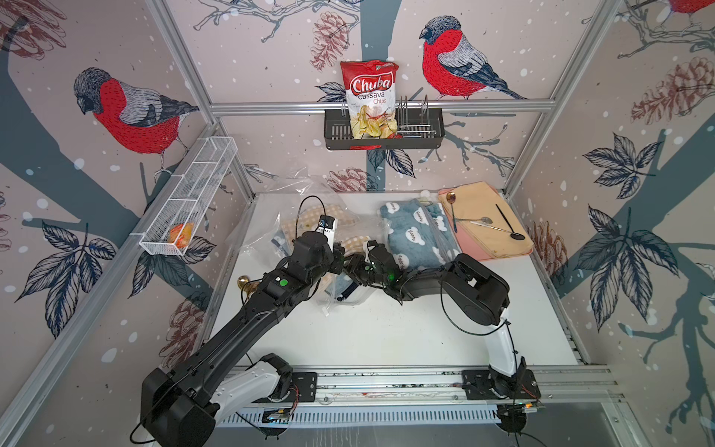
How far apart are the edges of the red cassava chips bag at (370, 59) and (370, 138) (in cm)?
23.3
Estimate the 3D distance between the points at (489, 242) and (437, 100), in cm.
56.9
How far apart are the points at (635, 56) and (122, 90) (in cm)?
126.0
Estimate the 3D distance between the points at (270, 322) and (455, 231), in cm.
80.7
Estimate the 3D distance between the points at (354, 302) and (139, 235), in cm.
60.6
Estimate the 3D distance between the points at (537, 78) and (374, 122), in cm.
57.3
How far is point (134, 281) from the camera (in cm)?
66.7
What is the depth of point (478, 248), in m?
1.041
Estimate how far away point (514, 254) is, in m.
1.008
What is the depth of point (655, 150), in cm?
63.9
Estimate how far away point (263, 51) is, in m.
0.826
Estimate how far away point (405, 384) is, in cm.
76.1
